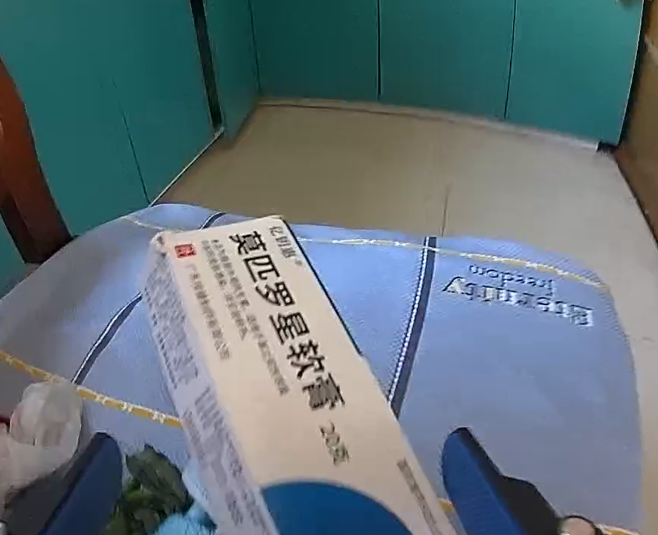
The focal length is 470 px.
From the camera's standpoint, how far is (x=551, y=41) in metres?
1.199

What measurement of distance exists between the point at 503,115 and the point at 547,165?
0.799 feet

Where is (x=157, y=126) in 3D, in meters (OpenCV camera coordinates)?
(-0.401, -0.345, 1.025)

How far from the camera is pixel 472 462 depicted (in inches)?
3.69

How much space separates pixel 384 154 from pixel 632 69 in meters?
0.891

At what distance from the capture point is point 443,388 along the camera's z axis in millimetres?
212

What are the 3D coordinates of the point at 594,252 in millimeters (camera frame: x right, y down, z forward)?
(634, -49, 982)

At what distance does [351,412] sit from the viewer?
11.0 centimetres

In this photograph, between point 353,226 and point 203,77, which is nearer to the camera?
point 353,226

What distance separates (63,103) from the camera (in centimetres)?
71.5

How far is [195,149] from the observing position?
4.028ft

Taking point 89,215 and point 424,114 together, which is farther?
point 424,114

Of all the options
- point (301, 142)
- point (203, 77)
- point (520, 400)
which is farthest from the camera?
point (301, 142)

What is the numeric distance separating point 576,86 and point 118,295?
4.896 ft

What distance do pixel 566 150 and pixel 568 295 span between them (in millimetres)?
1352

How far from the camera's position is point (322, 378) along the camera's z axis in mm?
114

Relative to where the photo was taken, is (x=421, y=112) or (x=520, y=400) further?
(x=421, y=112)

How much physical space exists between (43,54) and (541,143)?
4.582 feet

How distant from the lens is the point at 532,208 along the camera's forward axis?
1.110 m

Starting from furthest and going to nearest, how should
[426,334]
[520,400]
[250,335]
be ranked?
[426,334] → [520,400] → [250,335]

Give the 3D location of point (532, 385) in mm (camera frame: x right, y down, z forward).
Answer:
(101, 55, 207)

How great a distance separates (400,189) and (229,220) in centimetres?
87.6

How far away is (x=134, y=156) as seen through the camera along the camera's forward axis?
0.961 m
